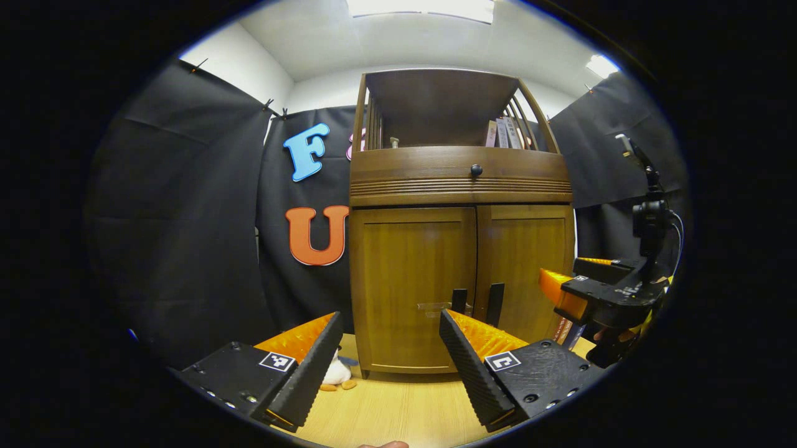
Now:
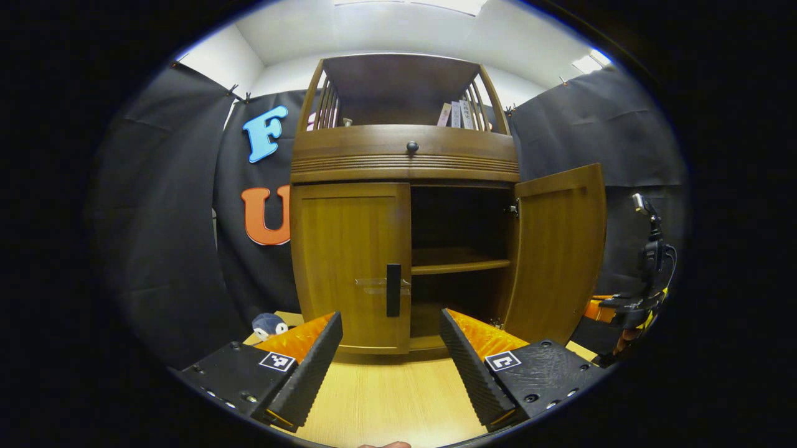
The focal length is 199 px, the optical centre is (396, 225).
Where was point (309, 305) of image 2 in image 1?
[364, 327]
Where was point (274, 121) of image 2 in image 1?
[316, 138]
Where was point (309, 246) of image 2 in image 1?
[371, 270]
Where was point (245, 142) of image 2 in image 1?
[287, 160]
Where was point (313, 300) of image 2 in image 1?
[370, 323]
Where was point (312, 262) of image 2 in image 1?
[373, 287]
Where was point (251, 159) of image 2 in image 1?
[295, 178]
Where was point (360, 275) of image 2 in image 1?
[422, 300]
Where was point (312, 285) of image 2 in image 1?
[370, 310]
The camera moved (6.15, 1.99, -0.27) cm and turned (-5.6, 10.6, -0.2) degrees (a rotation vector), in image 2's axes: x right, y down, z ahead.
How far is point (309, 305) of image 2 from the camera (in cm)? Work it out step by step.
Match in image 1: (364, 327)
Lens distortion: too large to triangulate
Depth by eye ≈ 42.9 cm
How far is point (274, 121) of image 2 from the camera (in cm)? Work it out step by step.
Match in image 1: (316, 138)
Lens distortion: too large to triangulate
Depth by eye ≈ 78.3 cm
